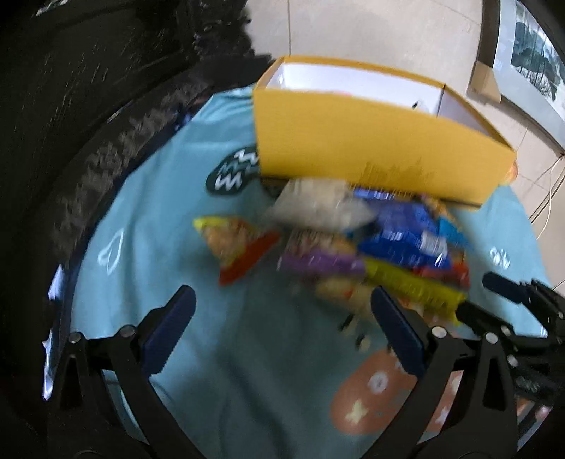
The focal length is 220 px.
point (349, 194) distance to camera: 17.4 cm
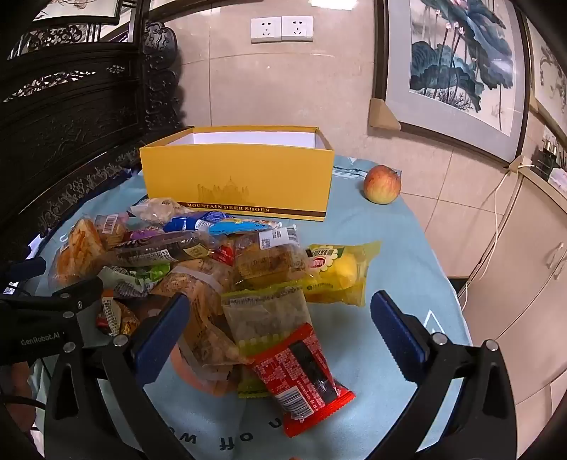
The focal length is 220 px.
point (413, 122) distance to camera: 48.1 cm
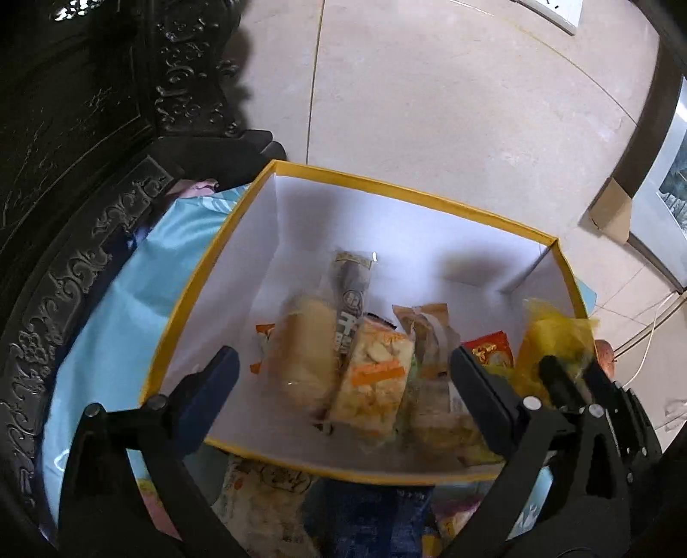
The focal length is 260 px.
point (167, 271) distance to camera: 27.2 cm
